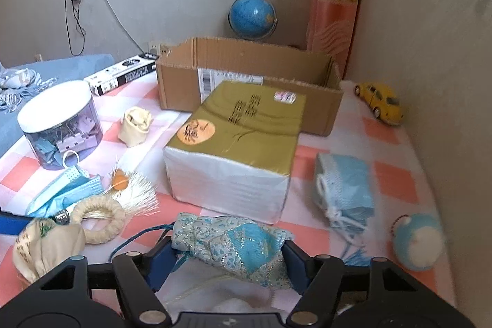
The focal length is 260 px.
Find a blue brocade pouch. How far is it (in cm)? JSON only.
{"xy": [238, 243], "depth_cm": 13.1}
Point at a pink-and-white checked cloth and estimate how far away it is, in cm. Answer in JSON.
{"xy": [390, 185], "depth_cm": 24.4}
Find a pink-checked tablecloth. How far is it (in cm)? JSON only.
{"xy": [387, 140], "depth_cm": 30.7}
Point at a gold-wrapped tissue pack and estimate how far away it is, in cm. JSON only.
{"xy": [234, 154], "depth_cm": 18.0}
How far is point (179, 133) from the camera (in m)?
0.197
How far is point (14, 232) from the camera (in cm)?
14.5
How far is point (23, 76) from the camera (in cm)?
61.3
